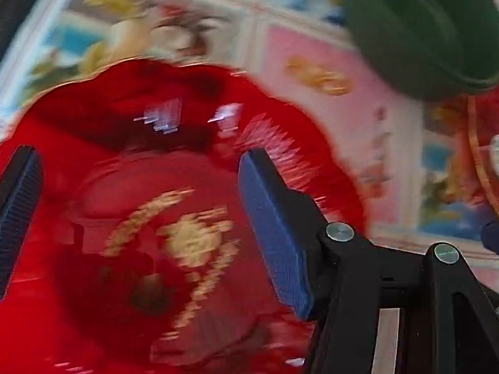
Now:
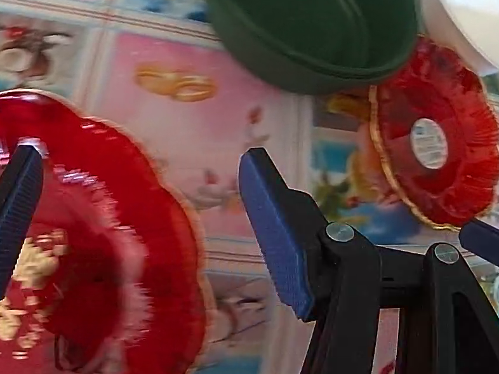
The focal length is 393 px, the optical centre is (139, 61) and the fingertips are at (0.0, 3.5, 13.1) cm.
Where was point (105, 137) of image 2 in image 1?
[290, 116]
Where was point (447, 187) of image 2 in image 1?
out of view
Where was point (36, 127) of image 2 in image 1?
[222, 102]
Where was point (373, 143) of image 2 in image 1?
[470, 148]
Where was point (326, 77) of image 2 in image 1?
[450, 83]
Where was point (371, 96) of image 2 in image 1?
[469, 107]
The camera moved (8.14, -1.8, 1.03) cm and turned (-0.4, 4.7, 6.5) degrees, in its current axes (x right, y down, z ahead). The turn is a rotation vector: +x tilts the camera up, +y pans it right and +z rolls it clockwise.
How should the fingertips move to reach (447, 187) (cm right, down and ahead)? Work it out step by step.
In image 1: out of view, so can't triangulate
Estimated depth ~ 22.0 cm
Right of the camera ~ 23.5 cm
Down from the camera ~ 9.6 cm
Offset = (right, down, depth) - fingertips = (23.5, 9.6, 22.0) - (0.0, 3.5, 13.1) = (23.5, 6.1, 8.9) cm
Between the fingers? no
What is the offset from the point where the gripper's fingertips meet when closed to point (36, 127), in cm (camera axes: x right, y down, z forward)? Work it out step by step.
In image 1: (222, 102)
Lens distortion: small
Without the rotation = (222, 102) rotated by (0.4, -4.7, -6.5) degrees = (193, 91)
Shift in x = 193 - 36 = 157 px
Pixels from centre = 193 - 139 = 54 px
Depth = (focal length * move right - pixels from centre * move ahead) / shift = (393 * 8.14 - 54 * 1.03) / 157 = (3199.02 - 55.62) / 157 = 3143.4 / 157 = 20.0 cm
Right of the camera ~ -5.4 cm
Down from the camera ~ 3.5 cm
Offset = (right, down, depth) - fingertips = (-5.4, 3.5, 20.0) - (0.0, 3.5, 13.1) = (-5.4, 0.0, 6.9) cm
Between the fingers? no
